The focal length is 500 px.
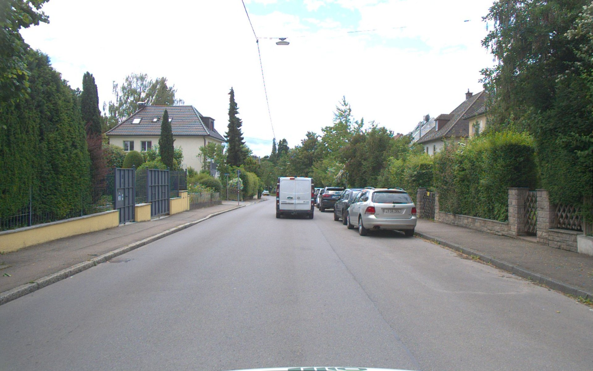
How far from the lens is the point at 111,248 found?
38.8 feet

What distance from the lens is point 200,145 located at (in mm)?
60377

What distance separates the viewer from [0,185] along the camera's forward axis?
33.0 ft

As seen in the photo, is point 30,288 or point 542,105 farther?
point 542,105

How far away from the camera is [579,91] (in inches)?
413

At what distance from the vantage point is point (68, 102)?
13.5 meters

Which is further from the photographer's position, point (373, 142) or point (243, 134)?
point (243, 134)

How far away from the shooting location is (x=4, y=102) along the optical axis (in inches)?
357

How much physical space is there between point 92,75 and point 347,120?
40.1m

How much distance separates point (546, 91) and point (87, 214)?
12652 millimetres

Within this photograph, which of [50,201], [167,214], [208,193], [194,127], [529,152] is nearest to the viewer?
[50,201]

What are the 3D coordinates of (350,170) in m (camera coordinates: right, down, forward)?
(3.95, -0.95, 40.57)

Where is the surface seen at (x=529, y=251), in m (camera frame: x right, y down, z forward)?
(4.87, 1.41, 10.66)

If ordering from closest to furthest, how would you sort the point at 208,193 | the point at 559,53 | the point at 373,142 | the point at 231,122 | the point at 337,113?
the point at 559,53 < the point at 373,142 < the point at 208,193 < the point at 337,113 < the point at 231,122

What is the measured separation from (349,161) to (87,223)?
27.3 meters

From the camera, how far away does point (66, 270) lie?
8.93 meters

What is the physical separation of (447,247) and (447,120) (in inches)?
1738

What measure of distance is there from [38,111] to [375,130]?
82.5 feet

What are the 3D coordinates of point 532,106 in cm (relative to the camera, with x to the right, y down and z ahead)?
(544, -171, 1176)

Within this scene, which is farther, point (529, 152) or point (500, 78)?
point (529, 152)

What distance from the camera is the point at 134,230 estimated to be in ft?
52.6

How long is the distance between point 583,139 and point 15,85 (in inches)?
428

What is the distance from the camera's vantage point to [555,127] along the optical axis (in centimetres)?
1034
